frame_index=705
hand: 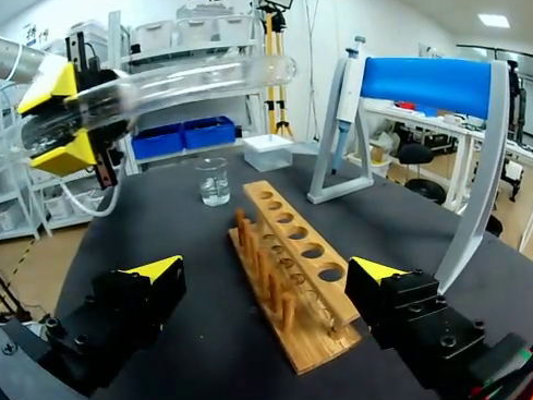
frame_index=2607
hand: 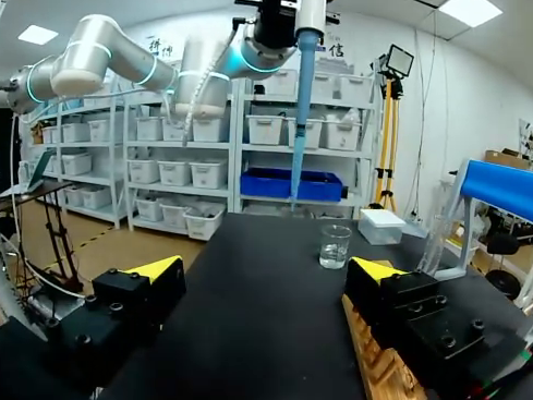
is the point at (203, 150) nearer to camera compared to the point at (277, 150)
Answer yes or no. No.
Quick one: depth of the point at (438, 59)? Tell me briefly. Looks like 1.87 m.
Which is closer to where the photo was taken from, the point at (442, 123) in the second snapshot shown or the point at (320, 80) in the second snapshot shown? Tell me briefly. The point at (320, 80) in the second snapshot shown.
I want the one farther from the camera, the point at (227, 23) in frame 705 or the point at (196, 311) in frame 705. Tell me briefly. The point at (227, 23) in frame 705 is further.
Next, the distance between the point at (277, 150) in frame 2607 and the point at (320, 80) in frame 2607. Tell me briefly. Looks like 0.69 m.
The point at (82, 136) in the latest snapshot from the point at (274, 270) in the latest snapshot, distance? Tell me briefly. They're about 3.02 m apart.
